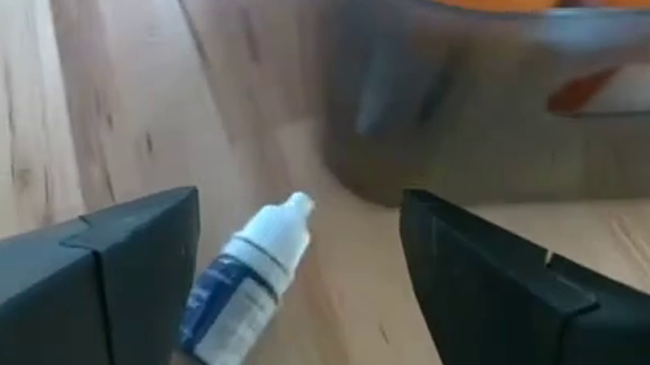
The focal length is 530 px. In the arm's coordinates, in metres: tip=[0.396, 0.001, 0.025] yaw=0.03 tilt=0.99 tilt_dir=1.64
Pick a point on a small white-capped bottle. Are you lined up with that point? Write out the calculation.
Small white-capped bottle: at (243, 283)
Spot straight below the gripper: (304, 254)
Error right in the picture ≈ -0.014 m
Error up in the picture ≈ -0.010 m
Picture right, in the arm's axes = (cos(yaw), sin(yaw)) = (cos(0.03), sin(0.03)) = (1.000, 0.030)
Picture up, in the arm's axes = (-sin(yaw), cos(yaw)) = (-0.030, 1.000)
Move = error right × picture right + error up × picture up = -0.014 × (1.000, 0.030) + (-0.010) × (-0.030, 1.000) = (-0.014, -0.010) m
Goal = tip + move = (0.396, 0.001) + (-0.014, -0.010) = (0.382, -0.009) m
Length of the move = √((-0.014)² + (-0.010)²) = 0.017 m
Lined up (within 0.02 m)? 0.017 < 0.02, so yes
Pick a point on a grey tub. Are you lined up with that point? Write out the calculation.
Grey tub: at (506, 102)
Spot straight below the gripper: (304, 254)
Error right in the picture ≈ 0.037 m
Error up in the picture ≈ 0.012 m
Picture right, in the arm's axes = (cos(yaw), sin(yaw)) = (cos(0.03), sin(0.03)) = (1.000, 0.030)
Picture up, in the arm's axes = (-sin(yaw), cos(yaw)) = (-0.030, 1.000)
Move = error right × picture right + error up × picture up = 0.037 × (1.000, 0.030) + 0.012 × (-0.030, 1.000) = (0.037, 0.013) m
Goal = tip + move = (0.396, 0.001) + (0.037, 0.013) = (0.433, 0.014) m
Length of the move = √(0.037² + 0.013²) = 0.039 m
Lined up (within 0.02 m)? 0.039 ≥ 0.02, so no
